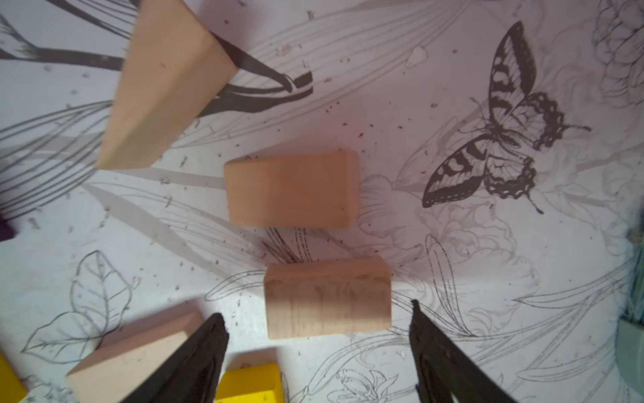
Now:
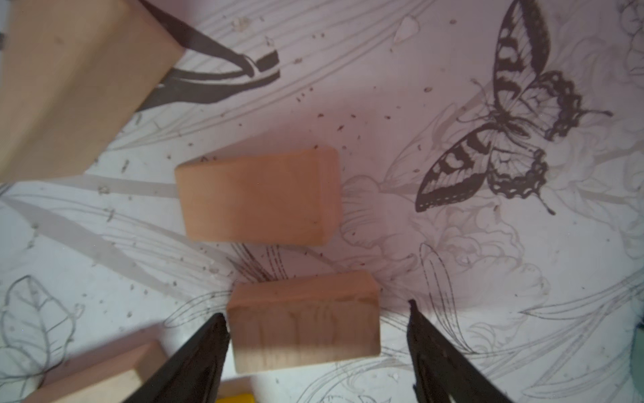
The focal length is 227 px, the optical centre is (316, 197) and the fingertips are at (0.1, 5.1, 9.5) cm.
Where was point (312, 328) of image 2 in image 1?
[334, 301]
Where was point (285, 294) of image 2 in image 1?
[312, 271]
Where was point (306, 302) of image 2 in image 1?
[330, 278]
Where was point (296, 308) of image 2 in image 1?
[321, 283]
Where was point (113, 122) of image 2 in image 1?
[180, 125]
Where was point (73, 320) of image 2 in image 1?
[130, 290]
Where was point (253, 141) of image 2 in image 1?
[288, 144]
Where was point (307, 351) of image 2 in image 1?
[329, 321]
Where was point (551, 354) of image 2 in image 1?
[542, 340]
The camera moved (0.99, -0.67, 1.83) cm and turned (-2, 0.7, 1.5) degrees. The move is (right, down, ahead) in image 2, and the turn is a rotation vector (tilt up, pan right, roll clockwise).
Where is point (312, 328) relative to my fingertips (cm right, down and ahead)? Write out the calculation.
Same point in image 1: (334, 301)
Lens distortion: small
With the camera's turn undone = (334, 301) rotated by (2, -0.7, -1.5) degrees = (334, 291)
Shift in y = 291 - 328 = -37 px
Pixels from centre = 291 - 197 = 94 px
Depth = (focal length * move down - pixels from centre * move ahead) / shift = (227 * (-0.67) - 94 * 1.83) / (-37) = (-152.09 - 172.02) / (-37) = -324.11 / (-37) = 8.8 cm
Right of the camera ~ -0.2 cm
Down from the camera ~ 4.7 cm
Offset = (right, down, depth) - fingertips = (-0.2, 4.7, 8.8) - (0.1, 5.1, 9.5) = (-0.3, -0.4, -0.7) cm
Would the fingertips close on that exact spot? yes
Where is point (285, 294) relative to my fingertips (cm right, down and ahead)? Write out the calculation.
Same point in image 1: (312, 271)
Lens distortion: small
With the camera's turn undone = (312, 271) rotated by (2, -0.7, -1.5) degrees = (311, 262)
Shift in y = 262 - 294 = -32 px
Pixels from centre = 262 - 197 = 65 px
Depth = (focal length * move down - pixels from centre * move ahead) / shift = (227 * (-0.67) - 65 * 1.83) / (-32) = (-152.09 - 118.95) / (-32) = -271.04 / (-32) = 8.5 cm
Right of the camera ~ -1.1 cm
Down from the camera ~ 3.4 cm
Offset = (right, down, depth) - fingertips = (-1.1, 3.4, 8.5) - (0.1, 5.1, 9.5) = (-1.2, -1.7, -1.0) cm
Would the fingertips close on that exact spot? no
